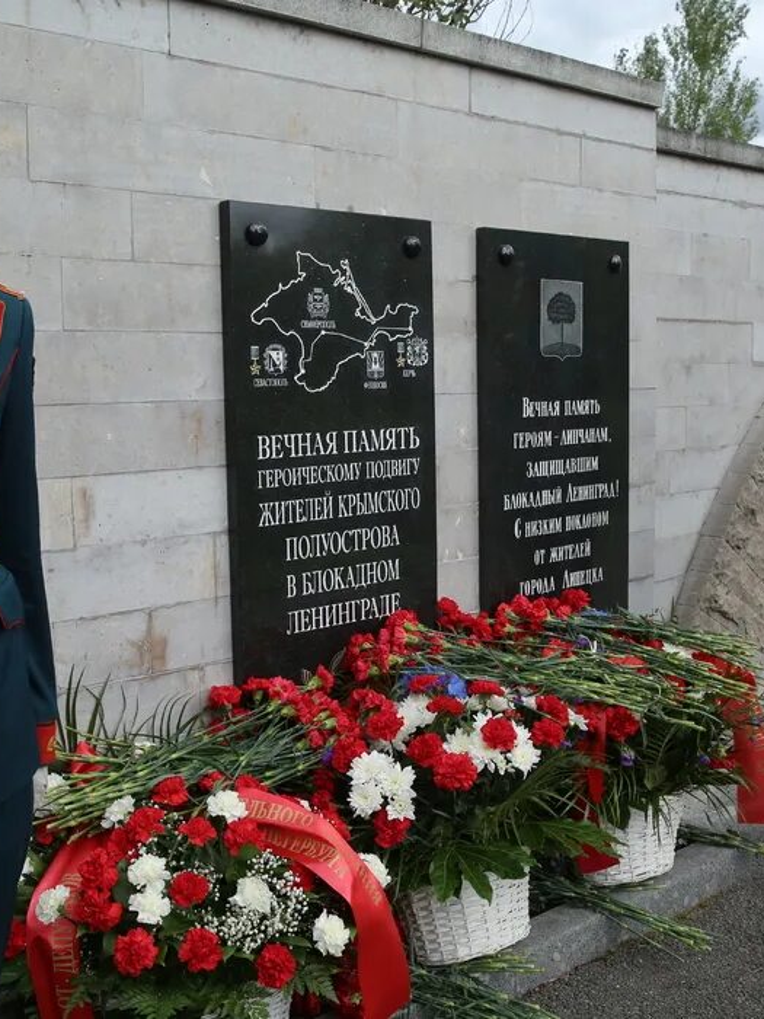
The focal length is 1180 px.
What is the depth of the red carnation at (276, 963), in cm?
227.5
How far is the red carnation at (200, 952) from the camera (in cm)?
222.9
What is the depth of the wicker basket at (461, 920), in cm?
276.2
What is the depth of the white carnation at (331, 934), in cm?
235.2
